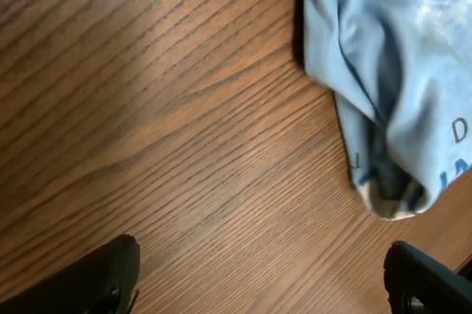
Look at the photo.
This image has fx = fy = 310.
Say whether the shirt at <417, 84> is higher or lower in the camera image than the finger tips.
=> Higher.
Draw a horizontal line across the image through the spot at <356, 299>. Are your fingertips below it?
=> No.
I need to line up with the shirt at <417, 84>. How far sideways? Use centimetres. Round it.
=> Right: 10 centimetres.
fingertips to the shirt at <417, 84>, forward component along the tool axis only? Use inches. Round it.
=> Approx. 5 inches.
